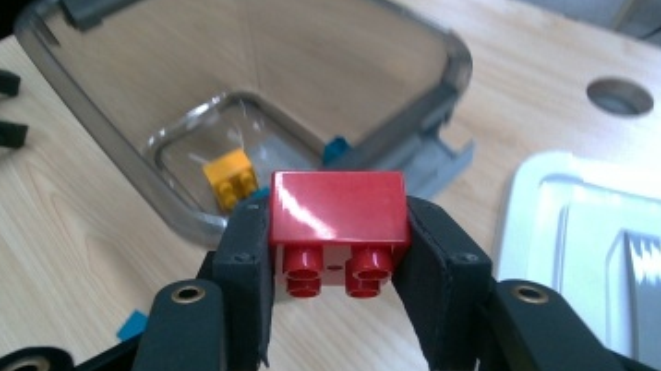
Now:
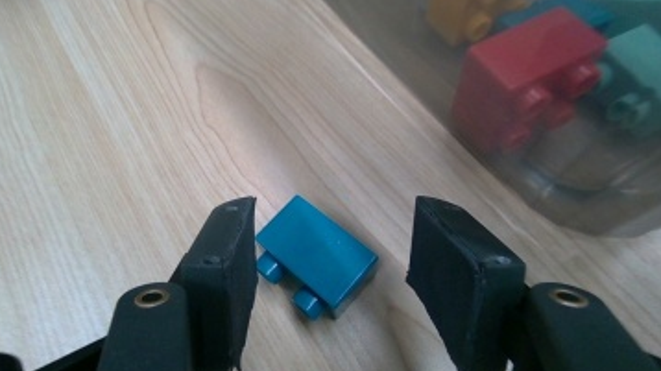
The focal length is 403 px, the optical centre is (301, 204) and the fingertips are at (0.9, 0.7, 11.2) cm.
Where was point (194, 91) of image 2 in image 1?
[85, 253]
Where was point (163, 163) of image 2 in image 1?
[69, 299]
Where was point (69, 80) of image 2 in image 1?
[7, 255]
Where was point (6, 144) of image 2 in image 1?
out of view
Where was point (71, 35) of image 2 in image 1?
[4, 224]
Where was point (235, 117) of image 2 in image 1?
[109, 266]
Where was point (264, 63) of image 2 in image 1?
[125, 229]
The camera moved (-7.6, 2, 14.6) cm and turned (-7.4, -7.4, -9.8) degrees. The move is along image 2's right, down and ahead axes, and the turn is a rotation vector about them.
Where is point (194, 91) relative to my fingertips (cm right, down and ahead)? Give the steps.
In image 1: (85, 253)
Lens distortion: small
Corrected for the turn = (85, 253) rotated by (7.4, 7.4, 9.8) degrees = (148, 169)
Parallax in y = 169 - 91 = 78 px
Pixels from centre = 169 - 204 = -35 px
Depth = (focal length * move down - pixels from centre * move ahead) / parallax = (403 * 2 - (-35) * 14.6) / 78 = (806 - (-511)) / 78 = 1317 / 78 = 16.9 cm
Right of the camera = (x - centre x) * depth / focal length = (194 - 301) * 16.9 / 403 = -4.5 cm
Down from the camera = (y - centre y) * depth / focal length = (91 - 204) * 16.9 / 403 = -4.7 cm
From the fingertips = (right, down, depth) - fingertips = (-4.5, -4.7, 16.9) - (0.9, 0.7, 11.2) = (-5.4, -5.4, 5.7) cm
Between the fingers? no
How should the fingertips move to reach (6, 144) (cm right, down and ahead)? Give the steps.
In image 1: out of view, so can't triangulate
Estimated depth ~ 16.6 cm
Right of the camera ~ -12.3 cm
Down from the camera ~ -2.5 cm
From the fingertips = (right, down, depth) - fingertips = (-12.3, -2.5, 16.6) - (0.9, 0.7, 11.2) = (-13.2, -3.2, 5.4) cm
Between the fingers? no
